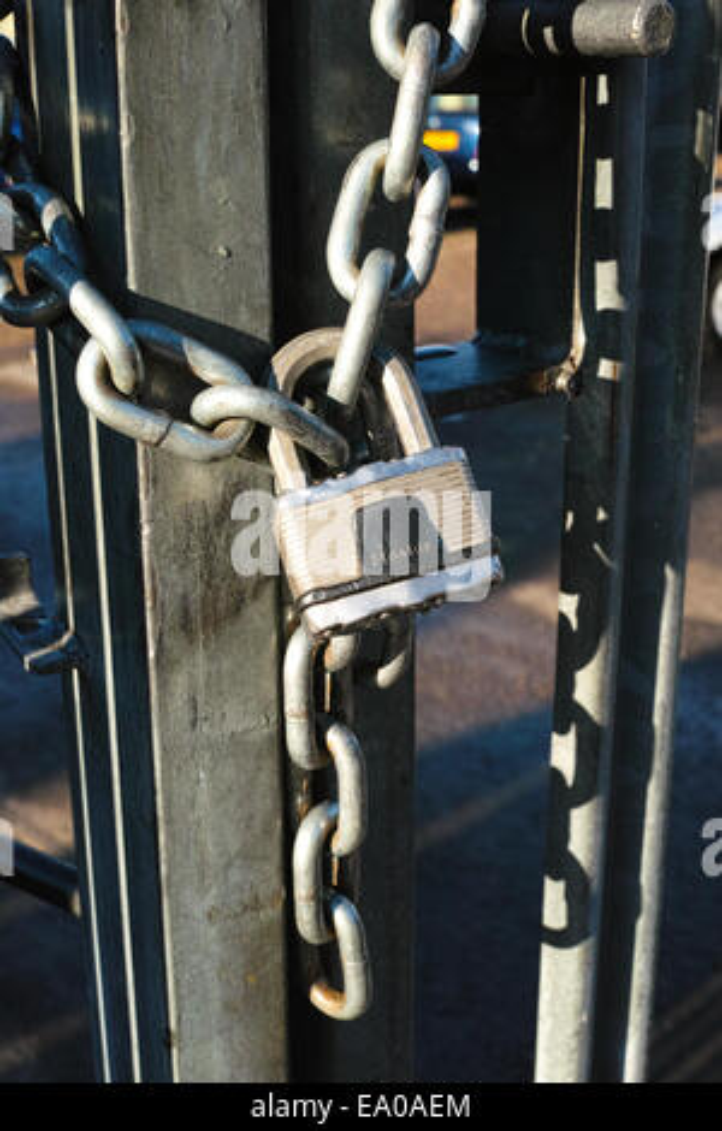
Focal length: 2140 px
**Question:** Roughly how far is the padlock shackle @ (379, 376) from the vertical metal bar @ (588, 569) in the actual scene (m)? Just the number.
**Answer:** 0.174

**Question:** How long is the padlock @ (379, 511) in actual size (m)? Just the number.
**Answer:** 0.089

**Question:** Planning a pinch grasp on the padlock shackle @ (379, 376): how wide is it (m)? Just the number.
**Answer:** 0.047

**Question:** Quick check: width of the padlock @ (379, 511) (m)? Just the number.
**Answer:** 0.063

